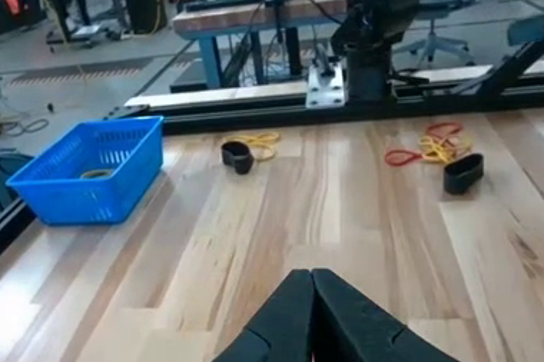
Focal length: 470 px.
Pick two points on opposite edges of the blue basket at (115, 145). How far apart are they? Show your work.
Actual size ≈ 15.3 cm
Edge pixels: (7, 180), (160, 167)
Apparent size = √((160 - 7)² + (180 - 167)²) = 154 px
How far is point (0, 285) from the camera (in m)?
0.397
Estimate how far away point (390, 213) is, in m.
0.411
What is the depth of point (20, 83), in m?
4.380
